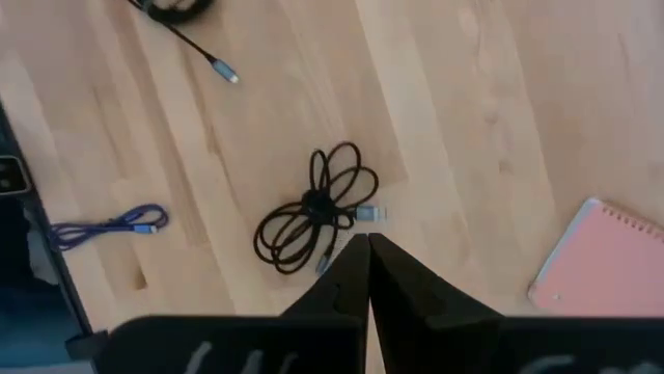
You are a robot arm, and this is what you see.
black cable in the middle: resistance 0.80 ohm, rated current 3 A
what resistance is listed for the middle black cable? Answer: 0.80 ohm
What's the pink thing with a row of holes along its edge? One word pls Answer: Notebook
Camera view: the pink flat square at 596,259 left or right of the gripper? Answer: right
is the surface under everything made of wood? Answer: Yes, it's a light wooden surface with visible grain.
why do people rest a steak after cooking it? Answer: Resting lets the juices settle so less of them run out when the steak is cut.
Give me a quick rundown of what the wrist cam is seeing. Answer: The camera looks down on a light wooden surface with a few coiled cables on it, two black and one blue. A pink spiral-bound notebook is at the right and a dark container-like object is at the left edge. Dark gripper parts cover the bottom of the view.
